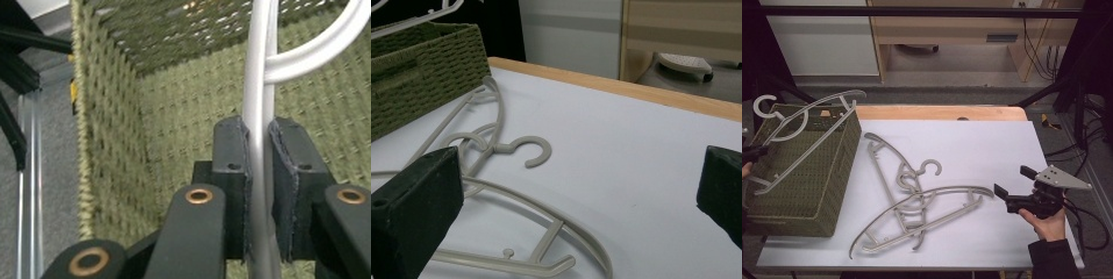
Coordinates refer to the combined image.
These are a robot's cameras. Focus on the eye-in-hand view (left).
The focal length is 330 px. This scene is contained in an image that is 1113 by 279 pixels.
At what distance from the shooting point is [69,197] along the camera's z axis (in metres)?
1.066

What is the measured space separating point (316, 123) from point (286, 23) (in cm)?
12.2

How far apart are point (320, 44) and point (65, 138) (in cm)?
114.6

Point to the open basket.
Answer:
(120, 81)

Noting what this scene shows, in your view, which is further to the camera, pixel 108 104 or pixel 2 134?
pixel 2 134

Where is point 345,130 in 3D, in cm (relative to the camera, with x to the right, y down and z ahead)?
(13.6, -0.7, 26.4)

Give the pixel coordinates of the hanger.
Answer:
(264, 73)

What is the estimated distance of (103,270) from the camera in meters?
0.059

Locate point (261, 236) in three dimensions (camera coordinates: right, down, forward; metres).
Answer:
(0.022, 0.028, 0.094)

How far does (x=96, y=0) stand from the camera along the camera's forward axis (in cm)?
28.0

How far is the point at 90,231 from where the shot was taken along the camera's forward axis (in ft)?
0.539

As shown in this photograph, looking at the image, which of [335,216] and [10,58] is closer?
[335,216]

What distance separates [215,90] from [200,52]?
5.1 centimetres

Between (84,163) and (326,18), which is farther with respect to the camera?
(326,18)

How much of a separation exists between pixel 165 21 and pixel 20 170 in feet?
3.370

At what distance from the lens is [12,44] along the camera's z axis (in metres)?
1.224

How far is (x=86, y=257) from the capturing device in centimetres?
6.4

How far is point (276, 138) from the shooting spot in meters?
0.093

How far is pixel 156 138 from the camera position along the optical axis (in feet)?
1.034
